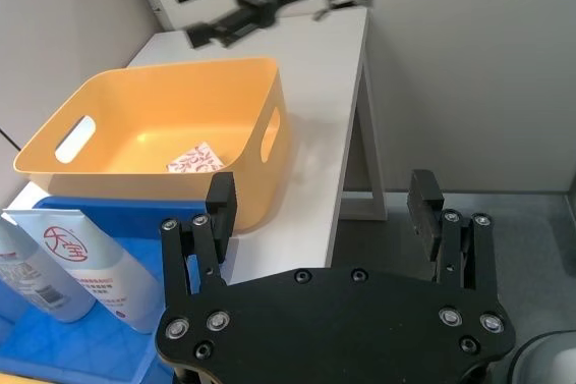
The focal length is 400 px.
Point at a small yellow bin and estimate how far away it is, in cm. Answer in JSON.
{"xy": [153, 113], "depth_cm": 60.4}
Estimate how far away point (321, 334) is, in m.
0.107
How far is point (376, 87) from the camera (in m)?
0.920
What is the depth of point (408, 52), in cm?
84.7
